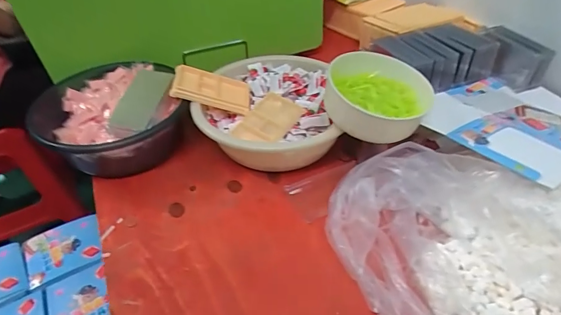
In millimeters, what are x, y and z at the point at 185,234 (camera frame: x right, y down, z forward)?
(-141, 114, 553)

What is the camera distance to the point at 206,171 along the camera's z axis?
643 mm

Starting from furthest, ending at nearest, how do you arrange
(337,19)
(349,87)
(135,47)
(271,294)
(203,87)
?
(337,19) > (135,47) > (203,87) > (349,87) > (271,294)

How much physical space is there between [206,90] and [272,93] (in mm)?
122

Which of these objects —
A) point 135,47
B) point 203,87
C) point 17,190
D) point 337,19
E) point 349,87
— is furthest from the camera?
point 17,190

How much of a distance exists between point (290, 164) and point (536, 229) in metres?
0.344

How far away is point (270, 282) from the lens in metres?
0.491

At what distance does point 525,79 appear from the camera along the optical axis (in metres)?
0.756

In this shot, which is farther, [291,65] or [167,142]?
[291,65]

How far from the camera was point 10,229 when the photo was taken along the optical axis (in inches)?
46.14

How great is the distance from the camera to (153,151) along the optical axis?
66.1cm

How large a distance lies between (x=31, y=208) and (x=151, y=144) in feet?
2.709

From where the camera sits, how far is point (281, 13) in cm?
54.2

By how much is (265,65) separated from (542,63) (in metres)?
0.548

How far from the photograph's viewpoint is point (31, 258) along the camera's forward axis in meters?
0.849

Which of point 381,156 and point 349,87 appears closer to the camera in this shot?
point 381,156

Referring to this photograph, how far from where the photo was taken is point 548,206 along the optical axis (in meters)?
0.473

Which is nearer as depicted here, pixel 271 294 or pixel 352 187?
pixel 271 294

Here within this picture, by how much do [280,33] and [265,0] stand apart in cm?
13.5

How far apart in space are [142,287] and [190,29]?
447 mm

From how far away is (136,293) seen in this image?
486mm

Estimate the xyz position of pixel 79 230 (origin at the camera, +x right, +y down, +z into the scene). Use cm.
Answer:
(-48.2, 17.6, 89.2)

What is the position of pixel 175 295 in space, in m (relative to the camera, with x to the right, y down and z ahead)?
(-0.137, 0.180, 0.484)
